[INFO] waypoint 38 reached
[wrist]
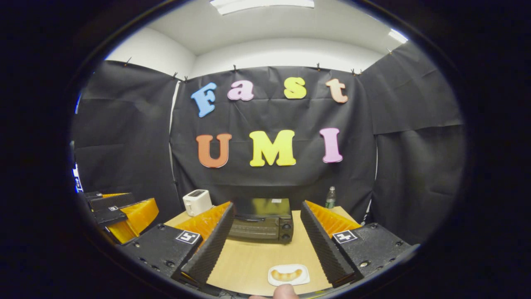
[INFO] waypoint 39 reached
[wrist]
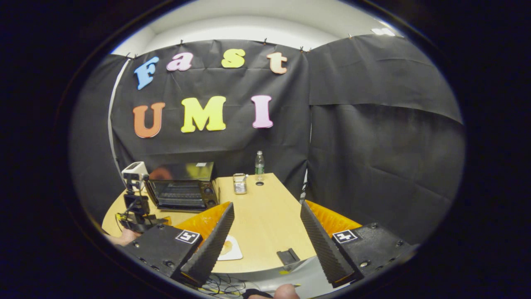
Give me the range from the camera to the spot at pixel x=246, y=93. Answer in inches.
38.5in
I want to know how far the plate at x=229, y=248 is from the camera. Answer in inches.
12.8in
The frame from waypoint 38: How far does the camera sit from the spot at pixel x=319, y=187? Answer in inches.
37.7in
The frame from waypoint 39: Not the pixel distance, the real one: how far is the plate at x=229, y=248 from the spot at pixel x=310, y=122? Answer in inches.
47.0in
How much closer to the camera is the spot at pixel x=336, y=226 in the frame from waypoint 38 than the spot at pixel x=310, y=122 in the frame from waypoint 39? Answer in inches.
41.4in
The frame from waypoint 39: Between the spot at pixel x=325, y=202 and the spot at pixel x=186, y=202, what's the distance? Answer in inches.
39.9in
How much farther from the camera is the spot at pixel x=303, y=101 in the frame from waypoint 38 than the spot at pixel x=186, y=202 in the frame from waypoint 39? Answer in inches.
20.4in
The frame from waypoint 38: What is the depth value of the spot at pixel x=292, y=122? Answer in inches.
40.9in
